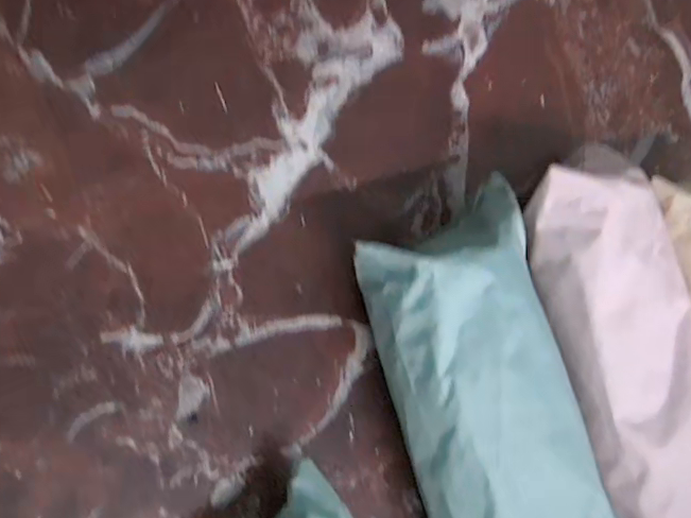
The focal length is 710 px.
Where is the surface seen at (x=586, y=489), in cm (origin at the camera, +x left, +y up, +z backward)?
(-8.0, -7.4, -26.1)

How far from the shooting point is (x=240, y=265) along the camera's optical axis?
0.788 ft

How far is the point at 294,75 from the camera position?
25.9 cm

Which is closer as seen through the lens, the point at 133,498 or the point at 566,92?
the point at 133,498

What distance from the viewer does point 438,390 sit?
24.6cm

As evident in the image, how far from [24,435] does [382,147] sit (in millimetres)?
163

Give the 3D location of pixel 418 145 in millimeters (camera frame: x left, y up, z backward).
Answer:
(-27, 42, -292)

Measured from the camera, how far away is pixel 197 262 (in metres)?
0.23

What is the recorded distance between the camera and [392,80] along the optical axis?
11.31 inches

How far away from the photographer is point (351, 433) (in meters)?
0.26

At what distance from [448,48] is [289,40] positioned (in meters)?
0.08

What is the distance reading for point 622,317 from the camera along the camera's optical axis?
0.963ft

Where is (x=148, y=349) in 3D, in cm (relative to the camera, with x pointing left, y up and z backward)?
(6.3, -2.7, -21.8)

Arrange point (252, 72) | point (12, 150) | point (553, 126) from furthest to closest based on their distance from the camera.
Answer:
point (553, 126), point (252, 72), point (12, 150)

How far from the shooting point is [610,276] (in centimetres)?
29.0

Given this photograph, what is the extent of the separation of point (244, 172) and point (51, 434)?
10.2 centimetres

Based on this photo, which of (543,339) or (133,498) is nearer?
(133,498)

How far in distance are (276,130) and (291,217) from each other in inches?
1.16

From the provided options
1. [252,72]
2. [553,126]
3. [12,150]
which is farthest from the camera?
[553,126]

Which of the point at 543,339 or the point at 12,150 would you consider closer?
the point at 12,150

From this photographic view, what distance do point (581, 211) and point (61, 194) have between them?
18.9 centimetres

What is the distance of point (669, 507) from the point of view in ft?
0.99

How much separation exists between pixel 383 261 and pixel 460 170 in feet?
0.27
